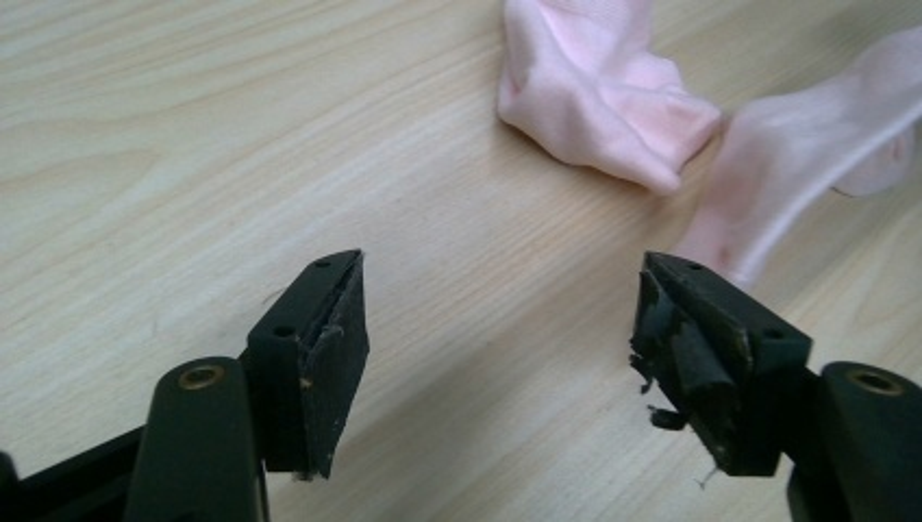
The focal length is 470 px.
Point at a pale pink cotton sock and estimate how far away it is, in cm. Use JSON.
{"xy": [594, 96], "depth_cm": 14.7}
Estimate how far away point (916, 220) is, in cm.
18.3
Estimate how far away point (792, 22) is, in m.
0.215
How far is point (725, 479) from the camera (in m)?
0.134
